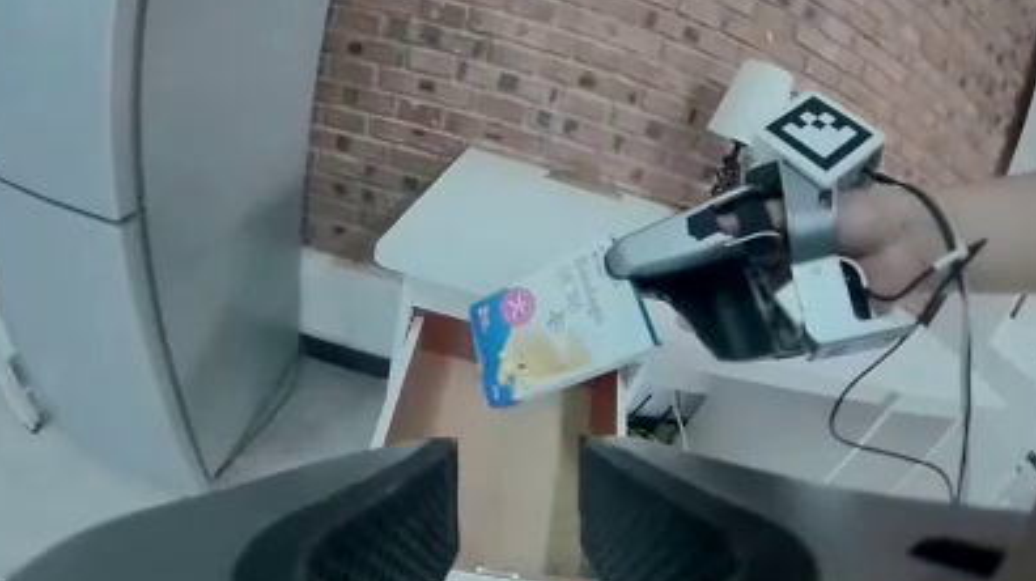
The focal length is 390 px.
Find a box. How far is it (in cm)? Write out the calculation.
Pixel: (555, 331)
Opposite edges: (533, 274), (577, 383)
Apparent span = √((577 - 533)² + (383 - 274)²) = 118 px
Real span ≈ 8.3 cm
Depth = focal length · real span / apparent span = 390 · 8.3 / 118 = 27.4 cm
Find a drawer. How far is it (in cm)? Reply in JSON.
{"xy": [514, 472], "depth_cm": 48.7}
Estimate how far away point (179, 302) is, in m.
0.52
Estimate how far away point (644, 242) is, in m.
0.24
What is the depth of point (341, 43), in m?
0.83
